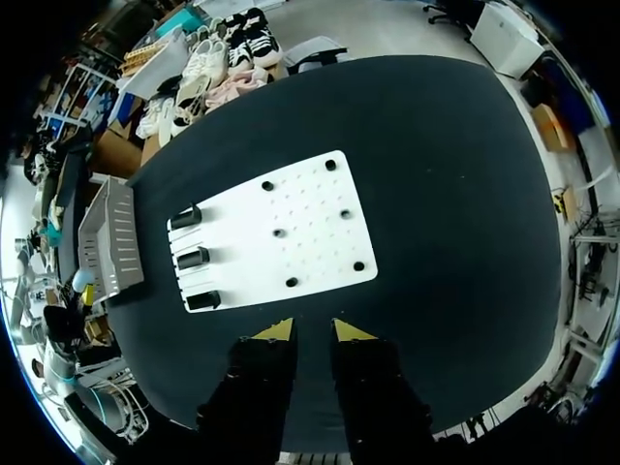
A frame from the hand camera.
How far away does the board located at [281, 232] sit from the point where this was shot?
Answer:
242mm
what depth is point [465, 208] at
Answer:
209mm
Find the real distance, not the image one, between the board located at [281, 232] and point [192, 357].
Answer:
306mm
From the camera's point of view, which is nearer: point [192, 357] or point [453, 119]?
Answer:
Point [453, 119]
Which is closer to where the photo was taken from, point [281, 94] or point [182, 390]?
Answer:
Point [281, 94]
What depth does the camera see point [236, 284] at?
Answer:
258mm
